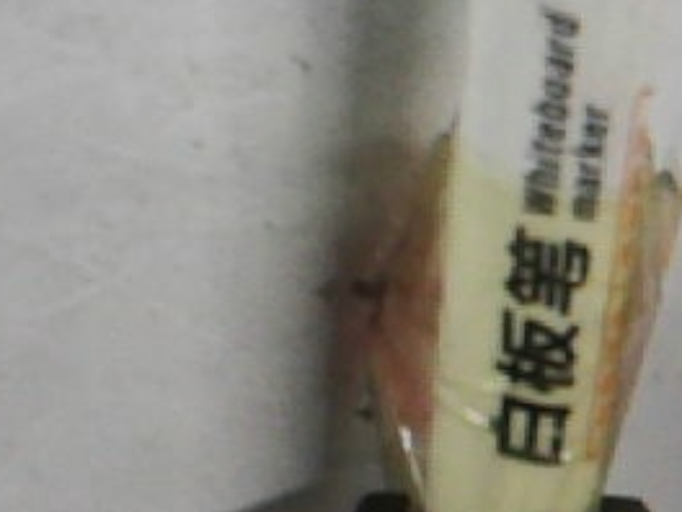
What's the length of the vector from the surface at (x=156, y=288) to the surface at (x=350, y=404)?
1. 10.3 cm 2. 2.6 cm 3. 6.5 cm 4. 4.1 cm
2

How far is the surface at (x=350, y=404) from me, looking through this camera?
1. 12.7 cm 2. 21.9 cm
1

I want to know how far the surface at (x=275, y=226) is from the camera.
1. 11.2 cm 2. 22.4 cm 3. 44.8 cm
1

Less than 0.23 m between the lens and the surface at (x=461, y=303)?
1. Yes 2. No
1

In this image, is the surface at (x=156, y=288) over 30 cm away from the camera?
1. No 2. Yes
1

